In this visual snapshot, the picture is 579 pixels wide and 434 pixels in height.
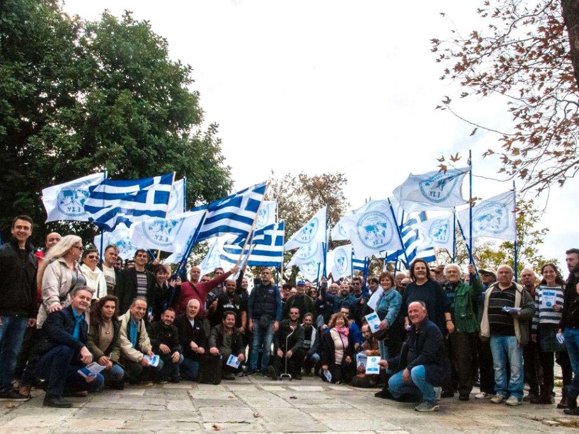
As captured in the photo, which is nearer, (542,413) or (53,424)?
(53,424)

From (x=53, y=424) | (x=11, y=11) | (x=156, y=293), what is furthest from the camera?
(x=11, y=11)

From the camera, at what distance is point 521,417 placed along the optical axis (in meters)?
6.43

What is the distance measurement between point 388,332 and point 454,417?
8.22ft

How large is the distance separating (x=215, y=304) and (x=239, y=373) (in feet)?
4.86

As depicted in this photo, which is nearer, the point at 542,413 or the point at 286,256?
the point at 542,413

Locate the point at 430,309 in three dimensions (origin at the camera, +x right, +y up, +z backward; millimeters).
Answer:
(2022, -1331, -7943)

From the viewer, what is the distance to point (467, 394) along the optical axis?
310 inches

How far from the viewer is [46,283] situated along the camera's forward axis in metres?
6.47

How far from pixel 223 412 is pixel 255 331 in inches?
191

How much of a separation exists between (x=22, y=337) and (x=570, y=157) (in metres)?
6.66

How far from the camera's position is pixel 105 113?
59.3 feet

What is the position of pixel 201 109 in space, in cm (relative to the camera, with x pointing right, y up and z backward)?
(-368, 449, -2317)

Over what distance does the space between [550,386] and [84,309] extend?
6245 mm

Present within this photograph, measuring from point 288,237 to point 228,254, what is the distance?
1725cm

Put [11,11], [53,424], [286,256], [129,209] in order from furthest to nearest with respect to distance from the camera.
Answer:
[286,256], [11,11], [129,209], [53,424]

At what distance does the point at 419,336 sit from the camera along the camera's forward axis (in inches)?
280

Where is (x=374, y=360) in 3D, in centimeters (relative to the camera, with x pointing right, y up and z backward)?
(124, -210, -811)

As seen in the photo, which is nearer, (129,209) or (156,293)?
(156,293)

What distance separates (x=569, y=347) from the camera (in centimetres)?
680

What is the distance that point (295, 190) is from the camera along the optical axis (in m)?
34.7

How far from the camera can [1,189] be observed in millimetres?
18168

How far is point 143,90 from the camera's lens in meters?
20.1
